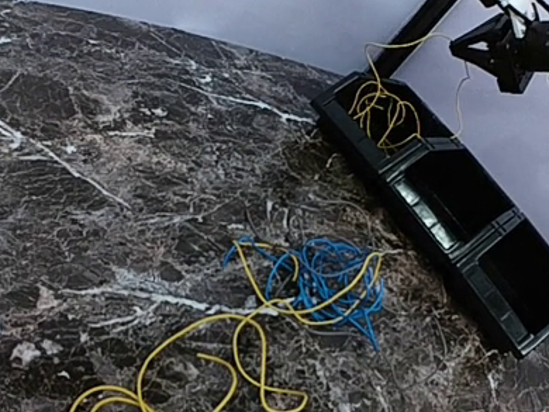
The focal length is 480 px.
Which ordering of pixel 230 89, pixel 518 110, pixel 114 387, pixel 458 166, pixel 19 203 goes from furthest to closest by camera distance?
1. pixel 518 110
2. pixel 458 166
3. pixel 230 89
4. pixel 19 203
5. pixel 114 387

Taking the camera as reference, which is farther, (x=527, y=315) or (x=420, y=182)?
(x=420, y=182)

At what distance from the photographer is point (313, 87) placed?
25.82 inches

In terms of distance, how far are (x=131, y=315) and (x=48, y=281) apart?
0.051 m

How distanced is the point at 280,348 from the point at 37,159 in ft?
0.679

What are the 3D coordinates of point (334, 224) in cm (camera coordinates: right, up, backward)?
(5.6, -1.7, -44.8)

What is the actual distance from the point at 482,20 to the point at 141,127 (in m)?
0.614

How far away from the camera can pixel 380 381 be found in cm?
33.6

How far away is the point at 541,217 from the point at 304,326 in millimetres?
504

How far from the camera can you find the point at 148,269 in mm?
293

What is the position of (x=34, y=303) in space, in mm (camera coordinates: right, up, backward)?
(-128, -50, -233)

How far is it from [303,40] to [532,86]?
0.365 metres

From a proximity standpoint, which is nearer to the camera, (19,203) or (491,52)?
(19,203)

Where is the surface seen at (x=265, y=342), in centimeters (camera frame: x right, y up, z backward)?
(-0.6, -8.8, -30.4)

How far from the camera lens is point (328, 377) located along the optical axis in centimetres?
31.1

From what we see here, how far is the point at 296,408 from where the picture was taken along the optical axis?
0.280 meters

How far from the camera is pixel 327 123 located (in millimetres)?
553

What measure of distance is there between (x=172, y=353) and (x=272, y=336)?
0.075m

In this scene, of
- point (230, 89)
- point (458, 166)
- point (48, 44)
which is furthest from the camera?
point (458, 166)

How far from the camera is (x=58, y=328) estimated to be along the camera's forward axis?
0.231m

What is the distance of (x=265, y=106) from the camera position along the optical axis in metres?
0.536

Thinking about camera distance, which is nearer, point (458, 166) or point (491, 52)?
point (491, 52)

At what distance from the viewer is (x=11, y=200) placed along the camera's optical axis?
0.267 meters
